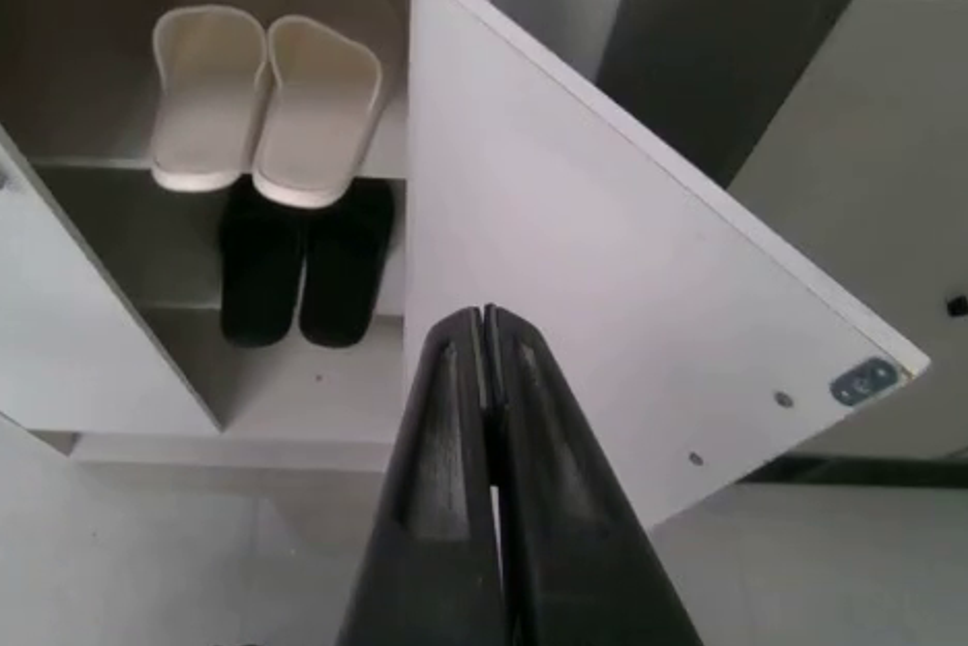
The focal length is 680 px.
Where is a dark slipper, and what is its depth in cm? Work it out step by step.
Position in the image: (348, 237)
Edges: (310, 254), (383, 269)
Span in the image = √((383 - 310)² + (269 - 254)²) = 75 px
Actual span ≈ 8.1 cm
Depth = focal length × actual span / span in the image = 680 × 8.1 / 75 = 73.4 cm
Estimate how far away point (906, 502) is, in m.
1.139
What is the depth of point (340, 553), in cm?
107.6
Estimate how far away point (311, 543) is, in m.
1.080
